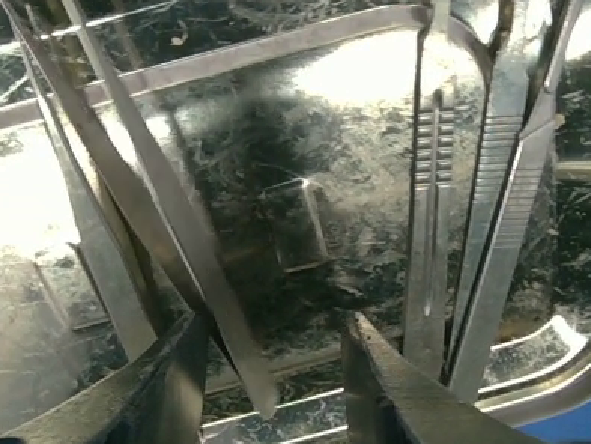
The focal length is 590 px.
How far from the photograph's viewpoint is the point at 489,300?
16.5 cm

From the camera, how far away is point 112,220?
0.15m

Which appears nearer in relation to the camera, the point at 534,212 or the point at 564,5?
the point at 564,5

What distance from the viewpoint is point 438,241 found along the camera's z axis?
0.509ft

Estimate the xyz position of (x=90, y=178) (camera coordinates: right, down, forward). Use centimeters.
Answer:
(-4.8, -1.0, 14.0)

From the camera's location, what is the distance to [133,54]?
0.13 metres

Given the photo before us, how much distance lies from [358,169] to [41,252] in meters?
0.08

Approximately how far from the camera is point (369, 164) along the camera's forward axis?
145 millimetres

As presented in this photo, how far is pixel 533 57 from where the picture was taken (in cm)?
13.5

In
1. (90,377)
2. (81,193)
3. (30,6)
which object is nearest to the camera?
(30,6)

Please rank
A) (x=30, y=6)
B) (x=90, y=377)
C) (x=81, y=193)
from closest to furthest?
1. (x=30, y=6)
2. (x=81, y=193)
3. (x=90, y=377)

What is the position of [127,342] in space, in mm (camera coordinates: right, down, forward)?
(-46, 33, 161)

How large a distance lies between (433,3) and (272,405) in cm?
12.1

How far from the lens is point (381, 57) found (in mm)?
133

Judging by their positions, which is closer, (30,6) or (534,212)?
(30,6)

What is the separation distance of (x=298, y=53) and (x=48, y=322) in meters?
0.10

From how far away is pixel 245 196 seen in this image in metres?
0.15

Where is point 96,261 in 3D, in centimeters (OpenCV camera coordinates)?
(-5.0, 1.0, 14.9)

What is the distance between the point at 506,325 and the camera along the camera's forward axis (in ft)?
0.56

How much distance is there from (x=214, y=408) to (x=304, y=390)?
0.03 m

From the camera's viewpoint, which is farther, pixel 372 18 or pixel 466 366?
pixel 466 366

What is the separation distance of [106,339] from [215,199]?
5.2 cm
